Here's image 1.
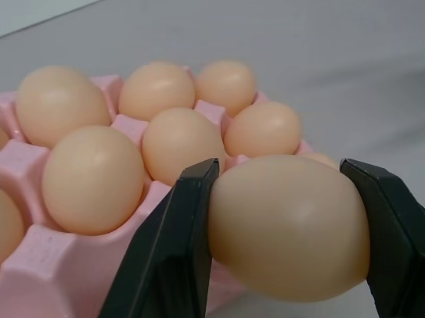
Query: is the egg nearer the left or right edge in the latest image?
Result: left
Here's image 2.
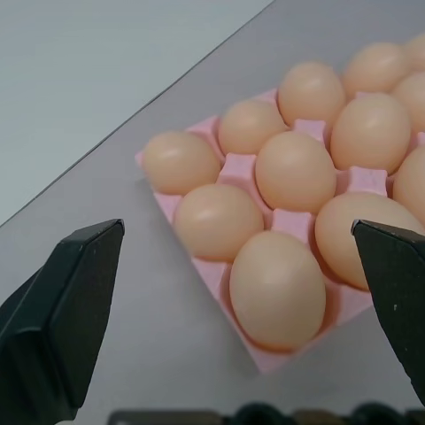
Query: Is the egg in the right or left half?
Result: right
